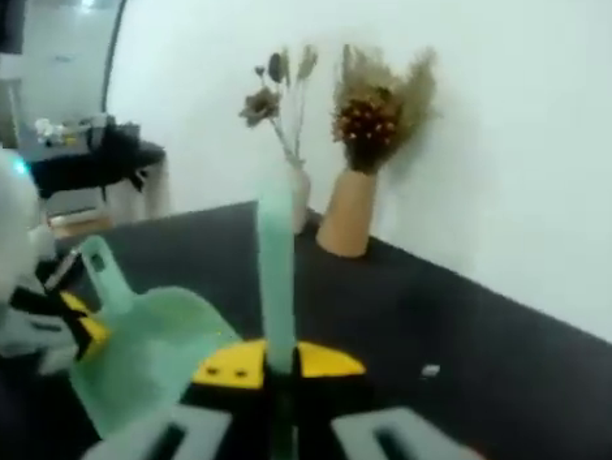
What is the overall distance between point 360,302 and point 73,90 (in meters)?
2.283

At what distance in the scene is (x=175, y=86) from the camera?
2.916ft

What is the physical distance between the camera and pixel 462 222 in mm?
446

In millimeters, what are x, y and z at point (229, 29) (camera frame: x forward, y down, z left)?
(663, -626, 227)

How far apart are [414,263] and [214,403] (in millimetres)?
467

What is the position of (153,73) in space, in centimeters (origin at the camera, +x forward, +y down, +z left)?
(99.2, -73.7, 71.6)

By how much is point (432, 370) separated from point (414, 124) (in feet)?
1.128

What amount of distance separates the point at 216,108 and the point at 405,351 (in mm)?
816

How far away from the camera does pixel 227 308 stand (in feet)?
0.910

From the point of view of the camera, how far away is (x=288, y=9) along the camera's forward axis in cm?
53.5

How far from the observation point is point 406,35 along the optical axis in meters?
0.406

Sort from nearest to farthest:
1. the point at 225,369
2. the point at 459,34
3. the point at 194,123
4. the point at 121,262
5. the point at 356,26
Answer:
1. the point at 225,369
2. the point at 121,262
3. the point at 459,34
4. the point at 356,26
5. the point at 194,123

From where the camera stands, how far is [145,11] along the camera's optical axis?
0.989 meters

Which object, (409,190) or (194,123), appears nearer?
(409,190)

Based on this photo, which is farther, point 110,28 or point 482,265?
point 110,28

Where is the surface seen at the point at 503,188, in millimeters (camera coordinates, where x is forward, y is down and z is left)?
(385, -65, -348)

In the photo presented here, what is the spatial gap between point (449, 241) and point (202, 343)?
0.449 m

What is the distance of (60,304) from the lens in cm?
12.8

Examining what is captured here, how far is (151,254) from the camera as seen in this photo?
1.083 ft

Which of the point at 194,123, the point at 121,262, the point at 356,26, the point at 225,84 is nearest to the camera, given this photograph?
the point at 121,262

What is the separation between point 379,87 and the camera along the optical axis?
0.404 meters

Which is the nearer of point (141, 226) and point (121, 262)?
point (121, 262)

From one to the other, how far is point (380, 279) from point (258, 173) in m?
0.459
